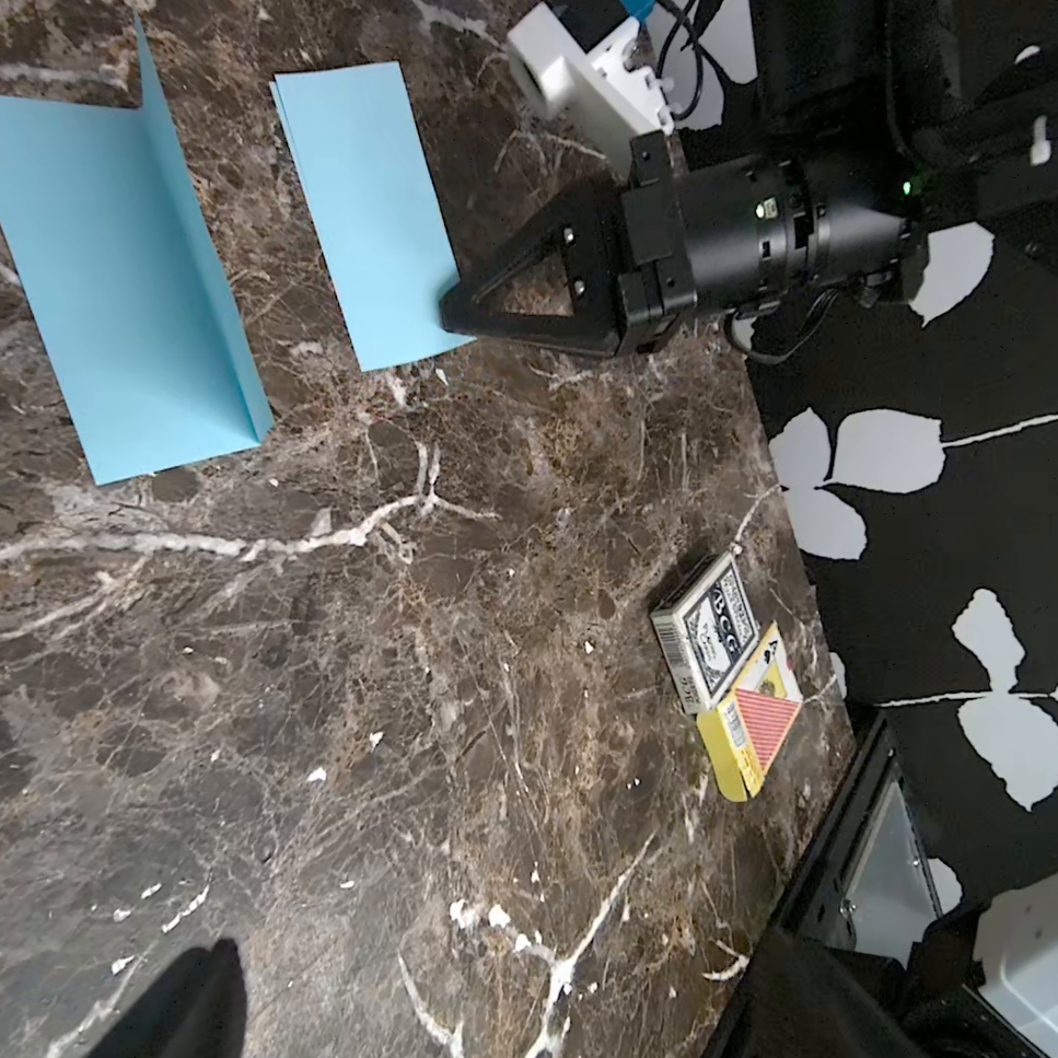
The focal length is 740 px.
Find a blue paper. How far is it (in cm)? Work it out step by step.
Pixel: (359, 157)
Edges: (317, 227), (433, 193)
Apparent size = √((433 - 317)² + (227 - 193)²) = 121 px
Real size ≈ 5.7 cm
Depth = focal length × real size / apparent size = 740 × 5.7 / 121 = 34.9 cm
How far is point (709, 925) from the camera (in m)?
0.45
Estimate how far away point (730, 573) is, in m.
0.50
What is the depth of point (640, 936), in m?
0.40
